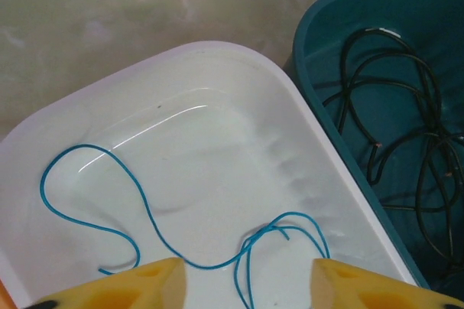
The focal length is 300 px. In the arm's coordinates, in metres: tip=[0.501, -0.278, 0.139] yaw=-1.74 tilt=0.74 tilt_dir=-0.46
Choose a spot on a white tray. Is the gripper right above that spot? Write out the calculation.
White tray: at (226, 149)
Where the gripper would land: (206, 235)
Error right in the image ~ 0.012 m
Error up in the image ~ 0.060 m
Image right, in the arm's axes = (cos(yaw), sin(yaw)) = (cos(-1.74), sin(-1.74)) = (-0.168, -0.986)
Image up, in the arm's axes = (-sin(yaw), cos(yaw)) = (0.986, -0.168)
Move = error right * image right + error up * image up = 0.012 * (-0.168, -0.986) + 0.060 * (0.986, -0.168) = (0.057, -0.022) m
Target = tip + move = (0.501, -0.278) + (0.057, -0.022) = (0.558, -0.300) m
Length of the move = sqrt(0.057**2 + (-0.022)**2) = 0.061 m
Lined up (within 0.02 m)? 0.061 >= 0.02, so no
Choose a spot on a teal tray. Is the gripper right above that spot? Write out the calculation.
Teal tray: at (439, 14)
Where the gripper would land: (206, 235)
Error right in the image ~ 0.170 m
Error up in the image ~ 0.170 m
Image right, in the arm's axes = (cos(yaw), sin(yaw)) = (cos(-1.74), sin(-1.74)) = (-0.168, -0.986)
Image up, in the arm's axes = (-sin(yaw), cos(yaw)) = (0.986, -0.168)
Move = error right * image right + error up * image up = 0.170 * (-0.168, -0.986) + 0.170 * (0.986, -0.168) = (0.139, -0.196) m
Target = tip + move = (0.501, -0.278) + (0.139, -0.196) = (0.640, -0.474) m
Length of the move = sqrt(0.139**2 + (-0.196)**2) = 0.240 m
Lined up (within 0.02 m)? 0.240 >= 0.02, so no
